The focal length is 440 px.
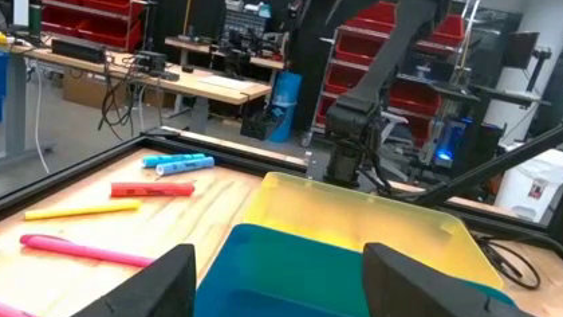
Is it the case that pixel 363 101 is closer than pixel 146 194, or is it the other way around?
pixel 146 194

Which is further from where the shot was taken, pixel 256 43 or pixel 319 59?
pixel 319 59

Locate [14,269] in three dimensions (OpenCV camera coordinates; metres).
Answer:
(-0.245, 0.101, 0.369)

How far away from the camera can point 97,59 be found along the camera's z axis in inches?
84.16

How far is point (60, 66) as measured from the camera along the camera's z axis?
82.39 inches

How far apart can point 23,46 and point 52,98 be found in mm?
2118

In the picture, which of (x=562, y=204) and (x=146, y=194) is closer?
(x=146, y=194)

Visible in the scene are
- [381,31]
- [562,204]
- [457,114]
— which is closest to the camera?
[562,204]

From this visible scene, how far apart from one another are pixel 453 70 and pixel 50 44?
9.885 ft

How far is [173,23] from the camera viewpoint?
4328 millimetres

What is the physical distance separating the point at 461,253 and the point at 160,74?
184.8cm

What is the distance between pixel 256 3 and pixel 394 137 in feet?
6.417

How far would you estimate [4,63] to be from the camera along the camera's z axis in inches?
122.54

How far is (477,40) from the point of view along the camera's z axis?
392.5 cm

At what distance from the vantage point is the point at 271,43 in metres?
4.023

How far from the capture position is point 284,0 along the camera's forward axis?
438.3cm

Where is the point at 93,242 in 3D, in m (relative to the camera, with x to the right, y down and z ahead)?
(-0.202, 0.089, 0.443)

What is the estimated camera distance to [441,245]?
57.5cm

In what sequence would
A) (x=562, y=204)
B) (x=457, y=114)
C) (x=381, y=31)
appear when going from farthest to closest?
1. (x=381, y=31)
2. (x=457, y=114)
3. (x=562, y=204)

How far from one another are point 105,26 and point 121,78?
8.433 ft

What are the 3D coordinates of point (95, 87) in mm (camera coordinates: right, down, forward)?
(-1689, -640, 3852)

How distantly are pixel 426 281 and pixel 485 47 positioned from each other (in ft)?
13.490

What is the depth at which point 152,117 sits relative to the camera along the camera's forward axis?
314.1cm
